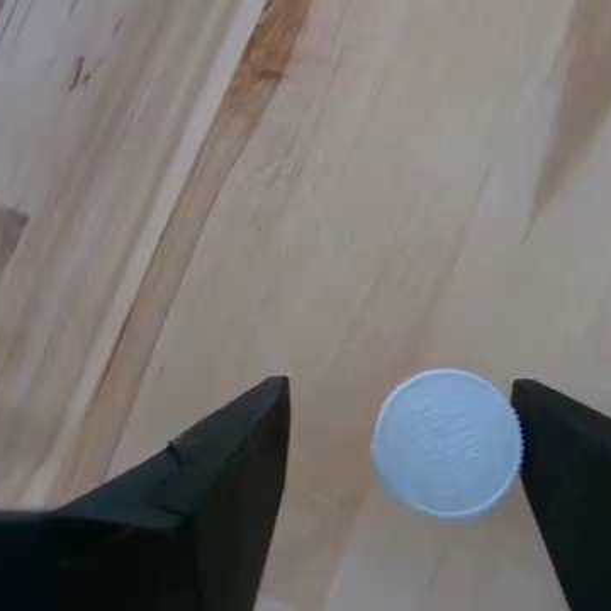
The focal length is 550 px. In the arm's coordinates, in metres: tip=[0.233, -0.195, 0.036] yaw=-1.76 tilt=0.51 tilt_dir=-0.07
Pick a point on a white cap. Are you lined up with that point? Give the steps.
White cap: pixel (448, 431)
Spot straight below the gripper: (410, 405)
Offset right in the image: about 0.006 m
Offset up in the image: about -0.005 m
Image right, in the arm's axes = (cos(yaw), sin(yaw)) = (cos(-1.76), sin(-1.76)) = (-0.188, -0.982)
Image up, in the arm's axes = (-sin(yaw), cos(yaw)) = (0.982, -0.188)
Move = offset right * image right + offset up * image up = 0.006 * (-0.188, -0.982) + (-0.005) * (0.982, -0.188) = (-0.006, -0.005) m
New position = tip + move = (0.233, -0.195) + (-0.006, -0.005) = (0.227, -0.200) m
Distance to move = sqrt((-0.006)^2 + (-0.005)^2) = 0.008 m
Lined up (within 0.02 m)? 0.008 < 0.02, so yes
